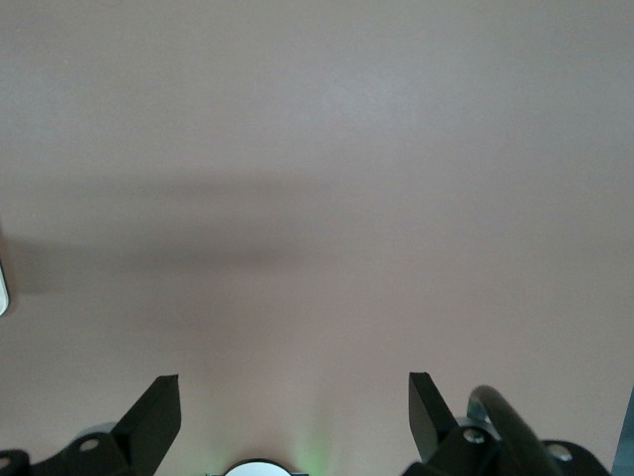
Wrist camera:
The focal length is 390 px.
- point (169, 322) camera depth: 622 mm
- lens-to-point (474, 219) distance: 592 mm
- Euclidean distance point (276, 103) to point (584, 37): 432 mm
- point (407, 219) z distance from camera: 588 mm
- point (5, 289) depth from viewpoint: 590 mm
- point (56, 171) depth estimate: 552 mm
